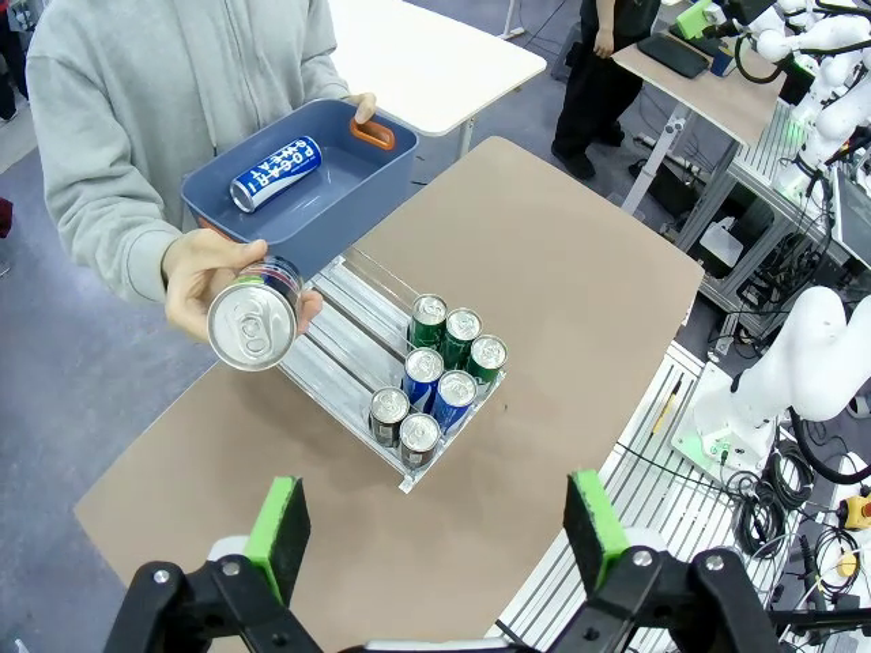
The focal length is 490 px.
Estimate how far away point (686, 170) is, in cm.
260.5
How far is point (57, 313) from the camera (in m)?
1.677
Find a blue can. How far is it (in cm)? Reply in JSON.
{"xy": [425, 366], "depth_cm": 64.4}
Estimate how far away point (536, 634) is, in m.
0.719
